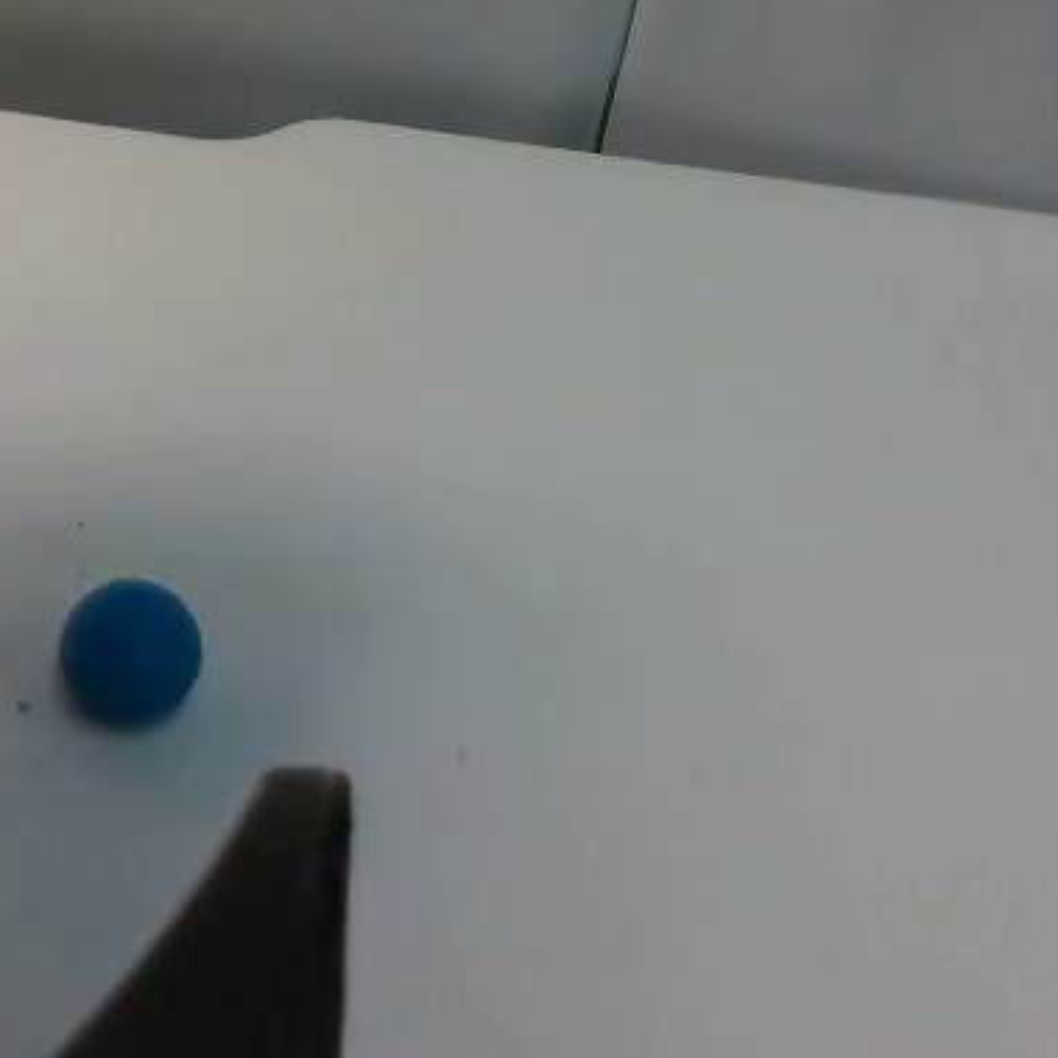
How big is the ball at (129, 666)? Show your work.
Real size ≈ 4.7 cm
Edges: (129, 579), (129, 732)
Apparent size = 732 - 579 = 153 px
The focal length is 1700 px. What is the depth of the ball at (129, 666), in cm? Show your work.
Distance = focal length * real size / apparent size = 1700 * 4.7 / 153 = 52.2 cm
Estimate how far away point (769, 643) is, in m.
0.600
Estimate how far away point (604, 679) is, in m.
0.577
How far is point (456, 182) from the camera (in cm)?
76.0
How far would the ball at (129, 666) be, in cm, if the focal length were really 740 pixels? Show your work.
Distance = focal length * real size / apparent size = 740 * 4.7 / 153 = 22.7 cm
